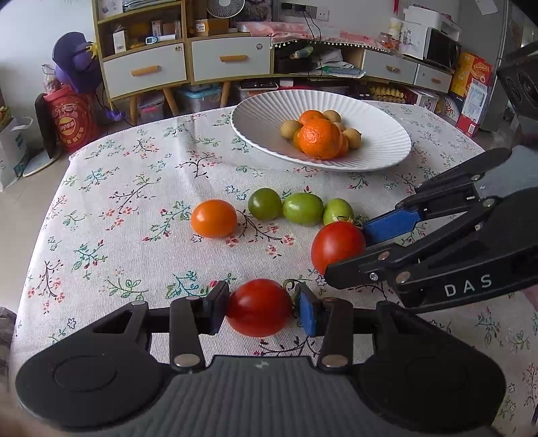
Q1. Which direction should the tan round fruit at column 290, row 126 be pushed, toward the camera or away from the camera, so it ends up the same distance from the lens as the orange tomato at column 214, row 219?
A1. Toward the camera.

Q2. For the tan round fruit at column 290, row 126 and the red tomato at column 260, row 305 to be equally far from the camera by moving only the red tomato at column 260, row 305, should the red tomato at column 260, row 305 go away from the camera or toward the camera?
A2. Away from the camera.

